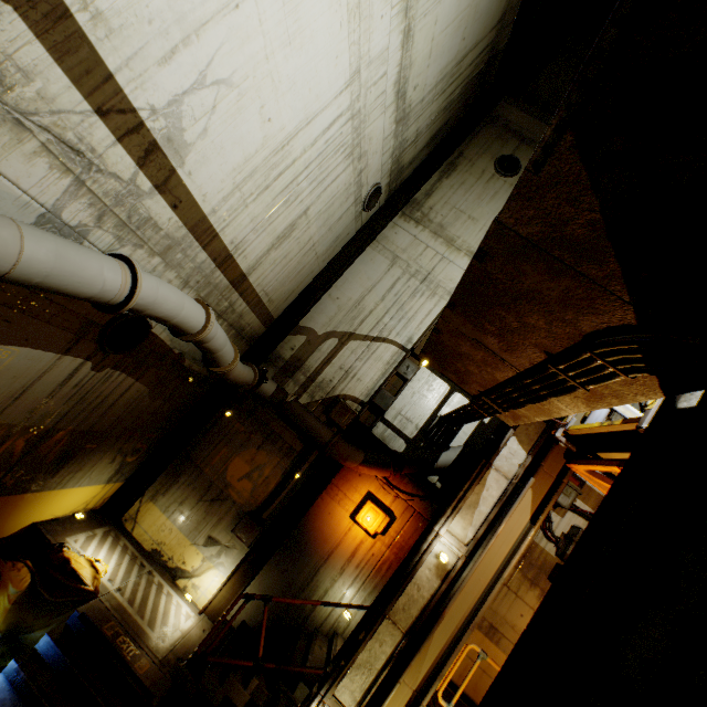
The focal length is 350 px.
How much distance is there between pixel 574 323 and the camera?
9.85ft

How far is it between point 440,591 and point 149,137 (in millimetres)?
7560

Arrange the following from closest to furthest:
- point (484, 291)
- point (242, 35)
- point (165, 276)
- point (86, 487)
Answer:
point (484, 291), point (242, 35), point (165, 276), point (86, 487)

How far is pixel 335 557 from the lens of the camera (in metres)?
8.28

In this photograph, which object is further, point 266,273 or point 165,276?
point 266,273

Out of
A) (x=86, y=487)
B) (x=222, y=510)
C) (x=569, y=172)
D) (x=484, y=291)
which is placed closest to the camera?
(x=569, y=172)

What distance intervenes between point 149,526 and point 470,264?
946cm

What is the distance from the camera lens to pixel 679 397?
2957 millimetres

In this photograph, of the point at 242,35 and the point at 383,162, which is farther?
the point at 383,162

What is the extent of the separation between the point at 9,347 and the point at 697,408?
693cm

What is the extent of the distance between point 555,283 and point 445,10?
7633 millimetres

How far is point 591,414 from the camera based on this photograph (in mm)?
6105

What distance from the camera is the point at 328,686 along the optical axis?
5492 millimetres

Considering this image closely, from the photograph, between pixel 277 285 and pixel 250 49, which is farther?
pixel 277 285

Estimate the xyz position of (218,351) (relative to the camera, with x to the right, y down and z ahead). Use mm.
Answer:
(-2249, -28, 5875)

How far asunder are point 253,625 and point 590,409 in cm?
839

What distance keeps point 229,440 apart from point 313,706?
549 cm

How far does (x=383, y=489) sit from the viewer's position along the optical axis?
8.66 m

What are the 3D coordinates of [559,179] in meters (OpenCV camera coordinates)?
(1.23, -1.04, 2.11)

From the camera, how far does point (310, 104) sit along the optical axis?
18.9ft

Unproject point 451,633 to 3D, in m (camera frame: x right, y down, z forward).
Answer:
(1.54, 4.41, 5.57)

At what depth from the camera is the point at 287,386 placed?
9422mm

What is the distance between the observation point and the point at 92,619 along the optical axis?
19.6 feet
